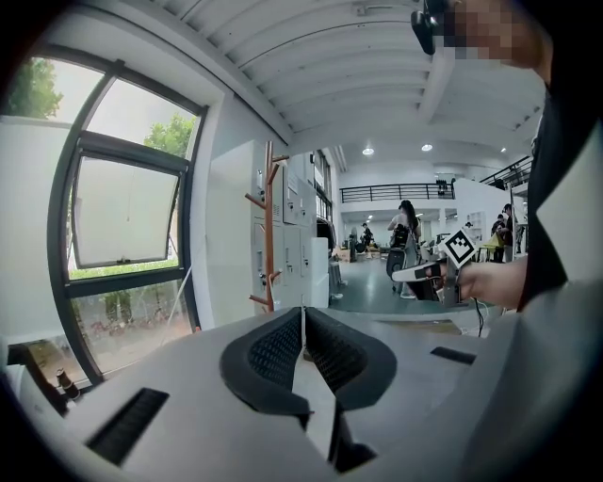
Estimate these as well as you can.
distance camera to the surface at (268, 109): 137 cm.
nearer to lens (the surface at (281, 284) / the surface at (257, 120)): The surface at (281, 284).
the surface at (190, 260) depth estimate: 97 cm.
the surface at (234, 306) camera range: 76 cm.
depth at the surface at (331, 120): 173 cm.
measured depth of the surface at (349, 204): 601 cm.
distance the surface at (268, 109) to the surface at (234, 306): 210 cm.
